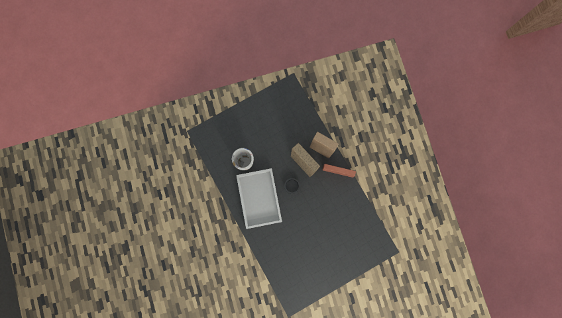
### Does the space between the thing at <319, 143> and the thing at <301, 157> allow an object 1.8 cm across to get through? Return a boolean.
True

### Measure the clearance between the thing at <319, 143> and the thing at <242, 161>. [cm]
15.5 cm

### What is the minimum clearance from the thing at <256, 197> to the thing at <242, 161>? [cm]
0.9 cm

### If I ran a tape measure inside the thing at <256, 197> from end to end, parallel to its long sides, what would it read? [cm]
13.5 cm

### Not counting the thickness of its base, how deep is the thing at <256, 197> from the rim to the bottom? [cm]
2.1 cm

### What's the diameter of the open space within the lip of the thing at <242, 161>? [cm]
4.6 cm

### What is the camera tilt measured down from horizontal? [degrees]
82 deg

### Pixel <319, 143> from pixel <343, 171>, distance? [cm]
12.4 cm

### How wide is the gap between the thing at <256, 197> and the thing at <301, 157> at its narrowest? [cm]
6.3 cm

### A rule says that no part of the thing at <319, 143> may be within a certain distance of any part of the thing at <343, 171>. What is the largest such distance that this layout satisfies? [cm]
2.3 cm

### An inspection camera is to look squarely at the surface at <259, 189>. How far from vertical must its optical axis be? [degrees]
0 deg

